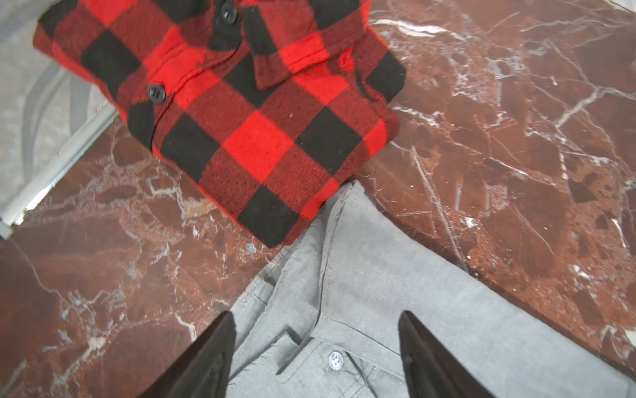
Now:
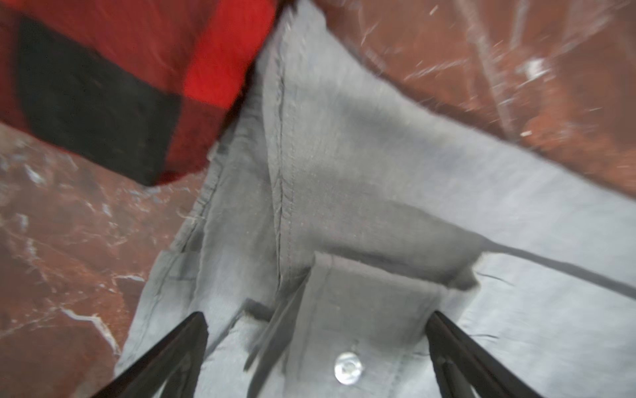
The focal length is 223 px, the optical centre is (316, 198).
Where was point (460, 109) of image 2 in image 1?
[428, 236]
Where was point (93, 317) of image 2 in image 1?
[191, 325]
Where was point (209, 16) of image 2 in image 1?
[318, 191]
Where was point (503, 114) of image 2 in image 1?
[455, 243]
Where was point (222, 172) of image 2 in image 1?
[291, 248]
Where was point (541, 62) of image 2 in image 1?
[473, 219]
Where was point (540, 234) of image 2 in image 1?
[484, 325]
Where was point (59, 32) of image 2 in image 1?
[271, 191]
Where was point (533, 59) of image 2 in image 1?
[468, 217]
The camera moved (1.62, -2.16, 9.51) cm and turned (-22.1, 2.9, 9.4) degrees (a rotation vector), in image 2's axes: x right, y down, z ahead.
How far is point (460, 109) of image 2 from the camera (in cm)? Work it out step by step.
Match in image 1: (428, 236)
Lens distortion: small
With the camera's turn undone = (428, 236) rotated by (22.1, -2.9, -9.4) degrees = (414, 131)
Shift in x = 414 - 460 = -46 px
Pixels from centre = 414 - 316 = 98 px
Depth = (focal length · move right - pixels from centre · move ahead) / shift = (223 · 1.62 - 98 · 9.51) / (-46) = (361.26 - 931.98) / (-46) = -570.72 / (-46) = 12.4 cm
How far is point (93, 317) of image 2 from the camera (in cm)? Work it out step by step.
Match in image 1: (191, 325)
Lens distortion: small, but non-square pixels can throw off triangulation
Depth by eye ≈ 12.7 cm
